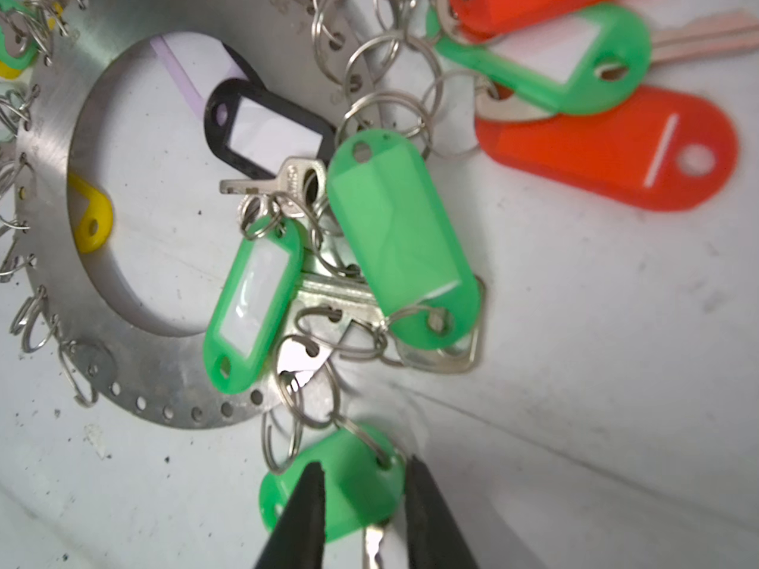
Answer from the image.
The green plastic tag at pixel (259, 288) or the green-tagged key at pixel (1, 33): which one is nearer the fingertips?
the green plastic tag
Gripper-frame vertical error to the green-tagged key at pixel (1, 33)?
up: 9.2 cm
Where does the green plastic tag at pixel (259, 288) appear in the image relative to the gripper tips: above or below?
above
